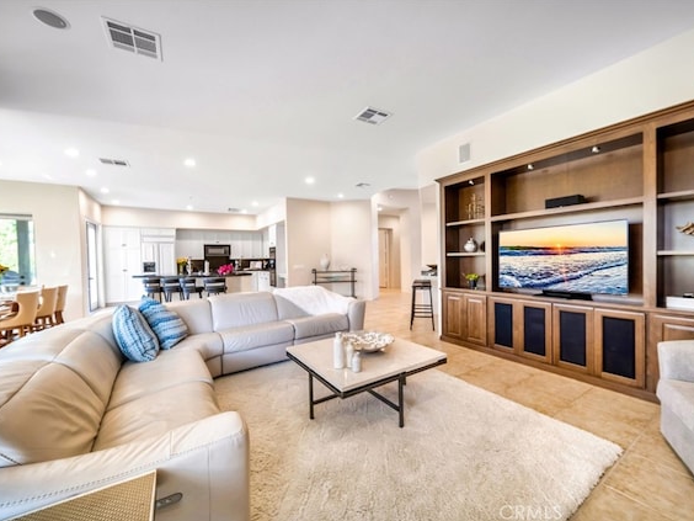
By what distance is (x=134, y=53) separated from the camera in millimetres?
2306

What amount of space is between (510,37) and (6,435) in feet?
11.3

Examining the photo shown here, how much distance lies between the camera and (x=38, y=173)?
5.37 meters

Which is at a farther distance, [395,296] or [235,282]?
[395,296]

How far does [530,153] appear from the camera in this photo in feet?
10.1

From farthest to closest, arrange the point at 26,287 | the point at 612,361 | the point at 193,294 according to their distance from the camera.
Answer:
the point at 193,294, the point at 26,287, the point at 612,361

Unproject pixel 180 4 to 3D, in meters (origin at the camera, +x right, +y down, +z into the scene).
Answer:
(-1.04, -1.60, 1.85)

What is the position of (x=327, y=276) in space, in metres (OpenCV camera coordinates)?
(-0.54, 0.47, 8.51)

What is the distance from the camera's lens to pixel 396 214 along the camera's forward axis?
412 inches

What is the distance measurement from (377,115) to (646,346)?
3358 millimetres

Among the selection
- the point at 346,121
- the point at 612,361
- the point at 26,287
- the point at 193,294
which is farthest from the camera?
the point at 193,294

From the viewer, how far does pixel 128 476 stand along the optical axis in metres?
0.97

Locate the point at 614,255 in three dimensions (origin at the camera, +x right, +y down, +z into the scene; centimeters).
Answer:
(249, -5, 260)

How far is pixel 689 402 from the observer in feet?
4.93

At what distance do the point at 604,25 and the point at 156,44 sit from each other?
3.29m

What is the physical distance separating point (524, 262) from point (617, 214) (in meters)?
0.93

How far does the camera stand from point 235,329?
3353mm

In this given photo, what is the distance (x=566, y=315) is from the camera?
9.26 feet

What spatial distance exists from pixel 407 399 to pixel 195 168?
518 centimetres

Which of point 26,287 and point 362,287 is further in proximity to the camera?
point 362,287

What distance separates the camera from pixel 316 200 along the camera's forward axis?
841cm

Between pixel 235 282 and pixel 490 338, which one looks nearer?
pixel 490 338

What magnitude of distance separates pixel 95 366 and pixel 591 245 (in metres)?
4.15
